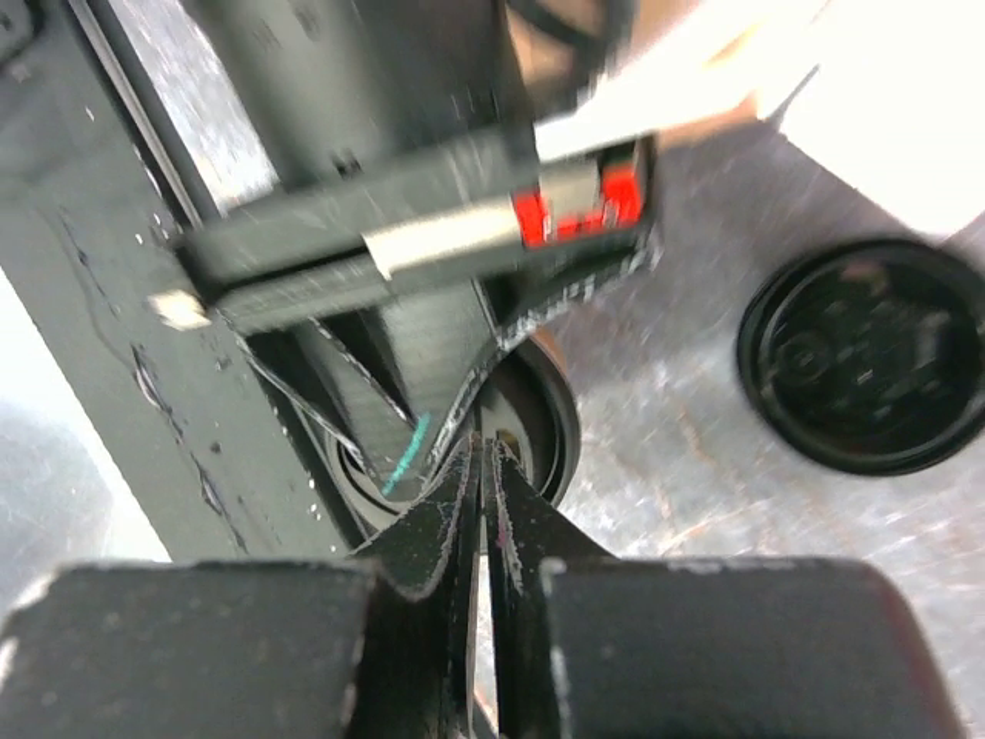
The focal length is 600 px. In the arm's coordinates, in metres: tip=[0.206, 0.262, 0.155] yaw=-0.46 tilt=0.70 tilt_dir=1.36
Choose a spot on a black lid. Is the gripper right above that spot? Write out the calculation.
Black lid: at (864, 337)
Going straight down, the gripper lands at: (481, 455)
Gap right in the image ~ 0.127 m
Gap up in the image ~ 0.017 m
Image right, in the arm's axes = (cos(yaw), sin(yaw)) = (cos(-0.46), sin(-0.46)) = (0.896, -0.444)
Image up, in the arm's axes = (-sin(yaw), cos(yaw)) = (0.444, 0.896)
Move = gap right * image right + gap up * image up = 0.127 * (0.896, -0.444) + 0.017 * (0.444, 0.896) = (0.121, -0.041) m
New position = tip + move = (0.206, 0.262) + (0.121, -0.041) = (0.327, 0.221) m
Length of the move = sqrt(0.121**2 + (-0.041)**2) = 0.128 m
Lined up (within 0.02 m)? 0.128 >= 0.02, so no
